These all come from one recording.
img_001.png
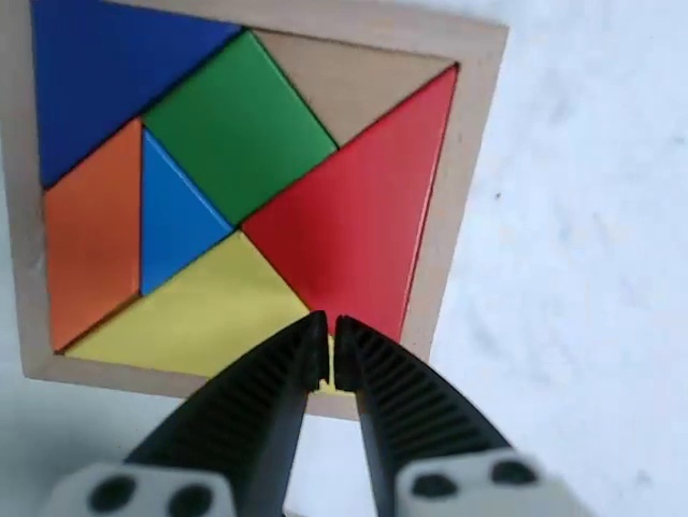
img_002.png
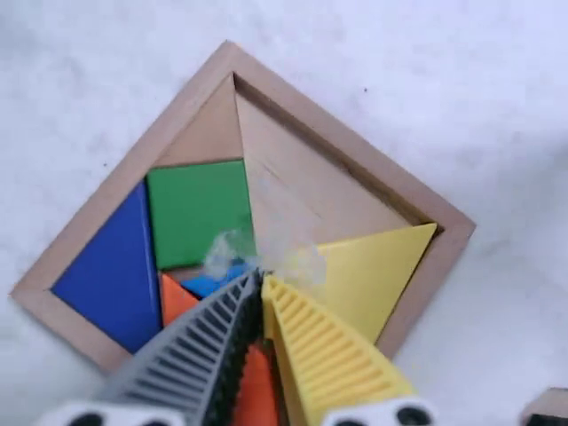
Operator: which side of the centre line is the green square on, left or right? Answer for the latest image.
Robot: Left.
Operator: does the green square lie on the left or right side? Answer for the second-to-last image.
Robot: Left.
